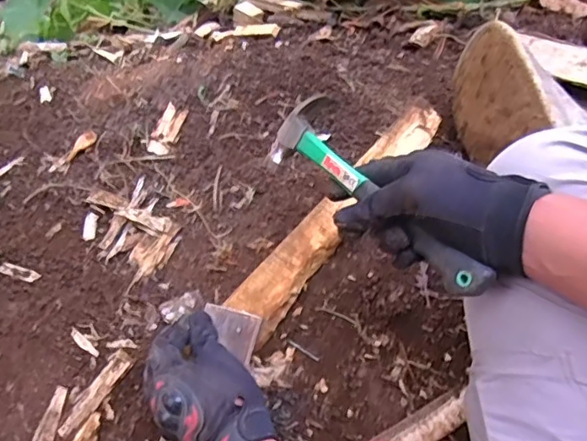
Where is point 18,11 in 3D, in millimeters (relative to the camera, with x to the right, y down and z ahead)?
(-676, -513, 1345)

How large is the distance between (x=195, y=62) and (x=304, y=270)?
510mm

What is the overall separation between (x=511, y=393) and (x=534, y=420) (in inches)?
0.95

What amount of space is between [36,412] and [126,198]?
10.62 inches

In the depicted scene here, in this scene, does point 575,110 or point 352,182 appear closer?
point 352,182

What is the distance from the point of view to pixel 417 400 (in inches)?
22.33

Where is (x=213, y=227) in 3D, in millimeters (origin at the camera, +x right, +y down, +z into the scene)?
(-98, 9, 672)

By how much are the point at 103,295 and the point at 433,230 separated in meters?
0.409

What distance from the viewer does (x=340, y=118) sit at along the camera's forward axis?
74.3 centimetres

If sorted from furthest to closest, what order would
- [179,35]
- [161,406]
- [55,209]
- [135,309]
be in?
[179,35] → [55,209] → [135,309] → [161,406]

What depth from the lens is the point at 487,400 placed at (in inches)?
17.29

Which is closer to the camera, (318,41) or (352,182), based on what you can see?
(352,182)

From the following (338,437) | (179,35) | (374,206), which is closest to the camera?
(374,206)

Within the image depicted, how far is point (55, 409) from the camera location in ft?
1.958

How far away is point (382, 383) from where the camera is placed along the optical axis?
578 mm

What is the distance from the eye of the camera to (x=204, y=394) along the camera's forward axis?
0.476m

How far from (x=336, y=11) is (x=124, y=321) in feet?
2.021

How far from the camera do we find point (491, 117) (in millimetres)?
612

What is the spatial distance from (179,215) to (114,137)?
0.174m

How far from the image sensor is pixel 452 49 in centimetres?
77.7

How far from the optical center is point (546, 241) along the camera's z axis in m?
0.376

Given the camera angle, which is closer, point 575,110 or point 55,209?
point 575,110

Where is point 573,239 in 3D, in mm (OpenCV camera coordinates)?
(187, 13, 367)
